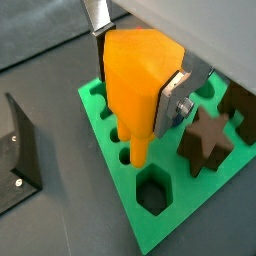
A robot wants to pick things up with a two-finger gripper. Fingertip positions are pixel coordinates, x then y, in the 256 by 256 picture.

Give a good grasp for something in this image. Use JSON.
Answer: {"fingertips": [[179, 129], [230, 170]]}

